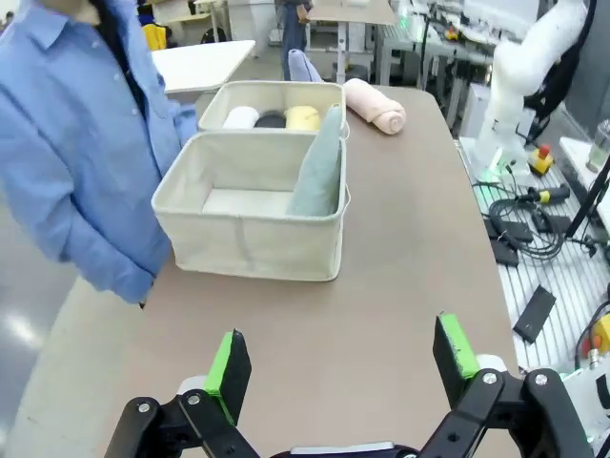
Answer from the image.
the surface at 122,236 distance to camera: 0.647 meters
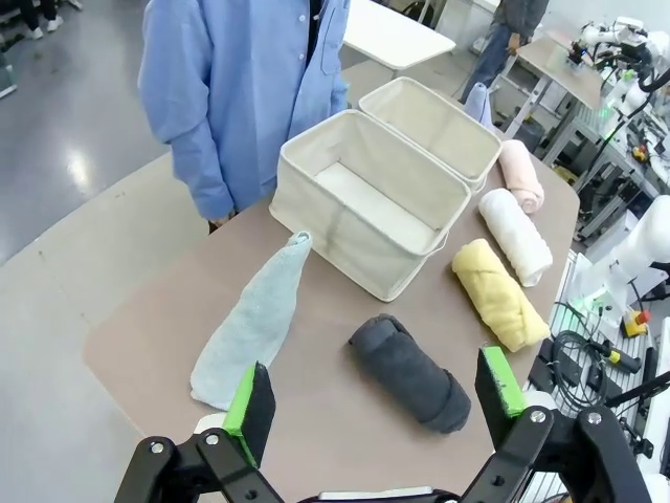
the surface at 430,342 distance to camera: 0.610 meters
